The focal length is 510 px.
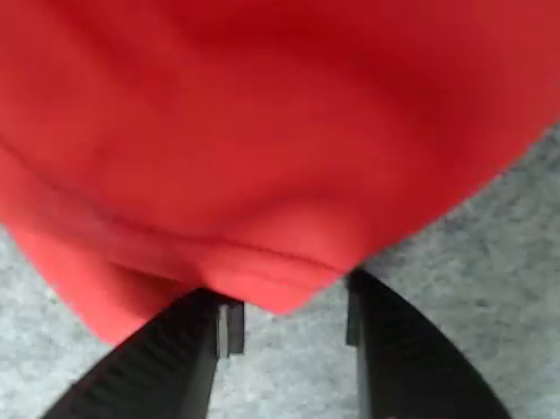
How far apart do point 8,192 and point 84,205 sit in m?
0.014

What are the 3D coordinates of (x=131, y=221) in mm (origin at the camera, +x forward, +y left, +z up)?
(103, 30, -2)

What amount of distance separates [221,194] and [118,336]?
4.6 centimetres

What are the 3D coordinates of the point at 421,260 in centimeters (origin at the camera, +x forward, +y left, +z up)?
(12.2, -3.3, -1.2)

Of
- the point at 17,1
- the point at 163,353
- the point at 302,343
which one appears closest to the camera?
the point at 17,1

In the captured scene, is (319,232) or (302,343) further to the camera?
(302,343)

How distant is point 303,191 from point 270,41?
31 millimetres

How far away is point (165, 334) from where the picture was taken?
10.4 cm

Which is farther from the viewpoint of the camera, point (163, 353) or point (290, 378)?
point (290, 378)

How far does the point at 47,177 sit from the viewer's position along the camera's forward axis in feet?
0.312

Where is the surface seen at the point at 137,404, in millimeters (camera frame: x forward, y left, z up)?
(87, 24, -33)

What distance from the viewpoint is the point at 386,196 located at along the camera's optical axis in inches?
4.19

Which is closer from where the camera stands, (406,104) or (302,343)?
(406,104)

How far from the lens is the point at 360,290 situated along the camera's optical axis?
0.116 metres

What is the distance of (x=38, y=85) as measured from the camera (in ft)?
0.281

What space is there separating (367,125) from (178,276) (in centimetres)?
5.2

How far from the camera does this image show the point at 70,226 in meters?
0.101

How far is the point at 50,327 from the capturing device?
0.121 metres

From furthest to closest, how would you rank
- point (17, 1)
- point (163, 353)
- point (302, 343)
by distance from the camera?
point (302, 343) > point (163, 353) > point (17, 1)

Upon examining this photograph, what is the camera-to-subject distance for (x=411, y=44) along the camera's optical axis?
9.0 centimetres

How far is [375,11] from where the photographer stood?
86mm

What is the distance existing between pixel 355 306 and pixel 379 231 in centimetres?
1.8

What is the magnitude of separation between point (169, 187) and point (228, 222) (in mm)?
14
